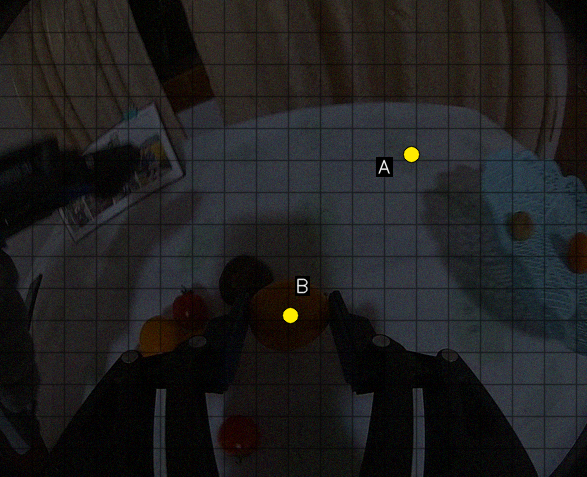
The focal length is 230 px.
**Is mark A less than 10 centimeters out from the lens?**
nope

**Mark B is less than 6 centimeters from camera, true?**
nope

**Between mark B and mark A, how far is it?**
approximately 25.9 centimeters

